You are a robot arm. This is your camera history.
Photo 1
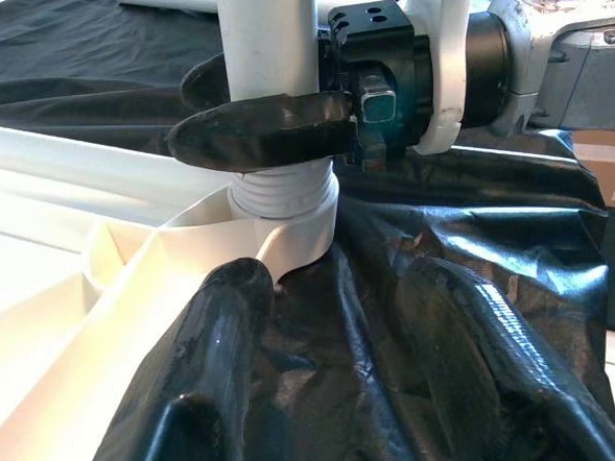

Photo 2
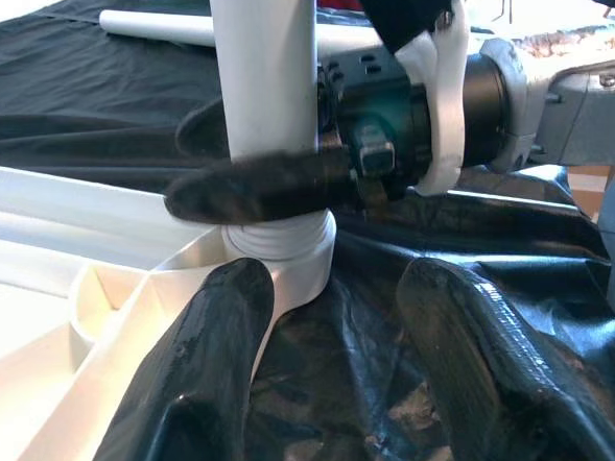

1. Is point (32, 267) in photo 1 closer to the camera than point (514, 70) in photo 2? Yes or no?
no
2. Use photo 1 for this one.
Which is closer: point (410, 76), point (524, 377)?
point (524, 377)
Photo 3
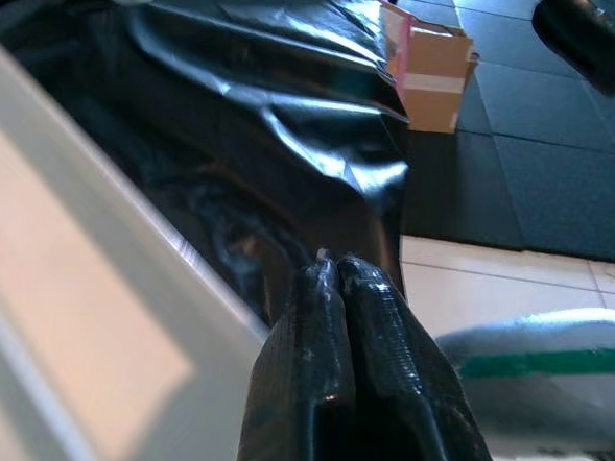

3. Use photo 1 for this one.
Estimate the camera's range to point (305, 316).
16 centimetres
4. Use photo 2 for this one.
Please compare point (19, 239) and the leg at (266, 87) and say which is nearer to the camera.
the leg at (266, 87)
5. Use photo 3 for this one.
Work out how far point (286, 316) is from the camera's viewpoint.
7 centimetres
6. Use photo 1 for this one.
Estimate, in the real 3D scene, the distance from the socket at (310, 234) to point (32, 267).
12 centimetres
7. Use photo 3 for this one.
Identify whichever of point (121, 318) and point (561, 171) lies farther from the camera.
point (561, 171)
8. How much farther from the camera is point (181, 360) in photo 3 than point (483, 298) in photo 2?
7 centimetres
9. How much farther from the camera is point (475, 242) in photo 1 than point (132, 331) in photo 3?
4 centimetres
